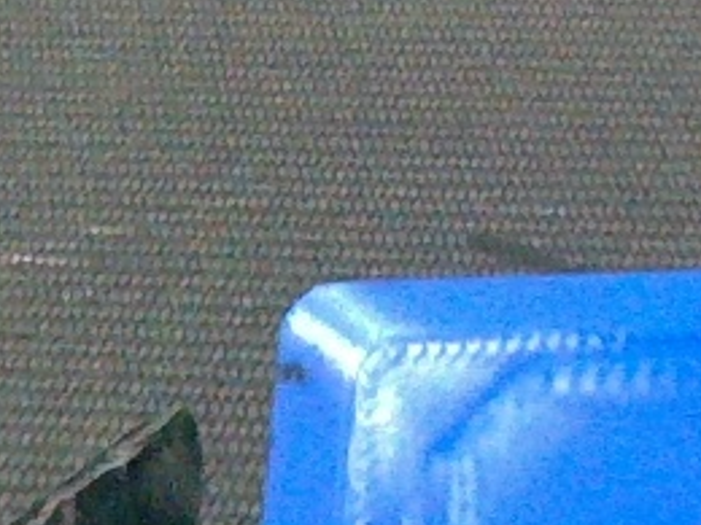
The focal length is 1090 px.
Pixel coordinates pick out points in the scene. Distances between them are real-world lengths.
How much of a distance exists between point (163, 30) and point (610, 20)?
0.219ft

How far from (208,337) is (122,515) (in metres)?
0.05

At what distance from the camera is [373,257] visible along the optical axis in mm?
136

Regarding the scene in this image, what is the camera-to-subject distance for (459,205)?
0.14 meters

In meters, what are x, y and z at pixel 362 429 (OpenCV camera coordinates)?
(0.001, 0.011, 0.073)

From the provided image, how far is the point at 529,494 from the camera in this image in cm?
7.0

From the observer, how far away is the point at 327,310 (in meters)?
0.08

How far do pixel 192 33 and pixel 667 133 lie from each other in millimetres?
73

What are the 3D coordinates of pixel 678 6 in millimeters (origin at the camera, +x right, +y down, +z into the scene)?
(48, -38, 154)

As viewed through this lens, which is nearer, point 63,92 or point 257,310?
point 257,310

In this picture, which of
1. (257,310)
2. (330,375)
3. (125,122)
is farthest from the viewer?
(125,122)

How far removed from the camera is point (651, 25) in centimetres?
15.2

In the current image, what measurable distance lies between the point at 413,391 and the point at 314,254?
0.07 metres

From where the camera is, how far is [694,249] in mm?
129

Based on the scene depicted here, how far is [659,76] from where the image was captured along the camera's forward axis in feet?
0.48

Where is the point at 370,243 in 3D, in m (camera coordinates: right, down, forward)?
(0.003, -0.002, 0.137)

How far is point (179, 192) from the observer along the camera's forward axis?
0.498 ft

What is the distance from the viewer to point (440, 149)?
14.4 cm

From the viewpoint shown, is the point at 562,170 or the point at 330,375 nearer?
the point at 330,375

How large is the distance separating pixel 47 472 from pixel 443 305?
8.1cm

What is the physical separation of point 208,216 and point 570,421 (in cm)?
8.4

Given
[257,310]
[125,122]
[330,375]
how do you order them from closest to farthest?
[330,375] → [257,310] → [125,122]

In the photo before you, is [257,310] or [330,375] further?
[257,310]
